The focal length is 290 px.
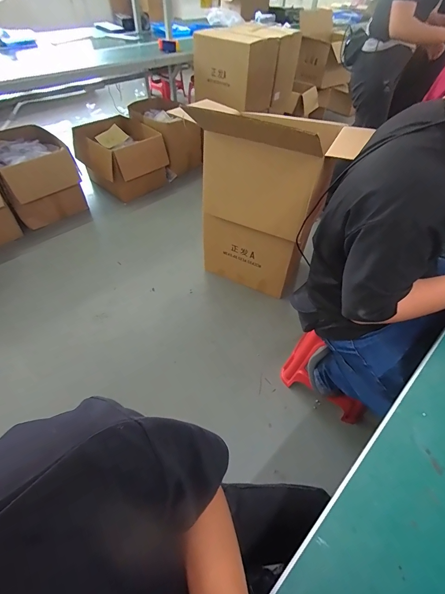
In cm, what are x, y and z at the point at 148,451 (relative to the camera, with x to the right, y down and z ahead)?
(-5.1, 10.6, 20.0)

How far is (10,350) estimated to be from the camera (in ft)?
4.394

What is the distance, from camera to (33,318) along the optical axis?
4.829 feet

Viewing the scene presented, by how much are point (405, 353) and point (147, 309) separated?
1.222 meters

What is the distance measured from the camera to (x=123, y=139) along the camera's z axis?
1986mm

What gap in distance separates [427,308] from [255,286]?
40.30 inches

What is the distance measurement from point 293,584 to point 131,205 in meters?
2.138

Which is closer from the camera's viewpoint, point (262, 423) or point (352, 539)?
point (352, 539)

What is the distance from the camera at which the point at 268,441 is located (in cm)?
110.5

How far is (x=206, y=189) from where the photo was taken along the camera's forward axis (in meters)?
1.374

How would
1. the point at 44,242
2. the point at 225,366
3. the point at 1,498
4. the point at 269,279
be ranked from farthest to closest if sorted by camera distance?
the point at 44,242 > the point at 269,279 > the point at 225,366 > the point at 1,498

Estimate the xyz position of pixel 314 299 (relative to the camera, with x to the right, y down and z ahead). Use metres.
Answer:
(0.260, 0.006, 0.828)

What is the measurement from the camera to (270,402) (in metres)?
1.205

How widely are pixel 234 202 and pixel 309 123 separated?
0.470 meters

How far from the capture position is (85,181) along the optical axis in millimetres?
2046

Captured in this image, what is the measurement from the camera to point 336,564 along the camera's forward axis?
14.47 inches

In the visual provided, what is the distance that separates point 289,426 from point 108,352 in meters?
0.927

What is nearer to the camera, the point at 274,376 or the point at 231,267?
the point at 274,376

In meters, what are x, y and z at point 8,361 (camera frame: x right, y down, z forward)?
(-0.968, 0.291, 1.321)

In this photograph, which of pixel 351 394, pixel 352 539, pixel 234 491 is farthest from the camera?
pixel 351 394

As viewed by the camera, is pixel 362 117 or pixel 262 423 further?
pixel 362 117

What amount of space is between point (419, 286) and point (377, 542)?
429 millimetres

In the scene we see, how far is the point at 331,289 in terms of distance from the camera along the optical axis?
0.759 meters
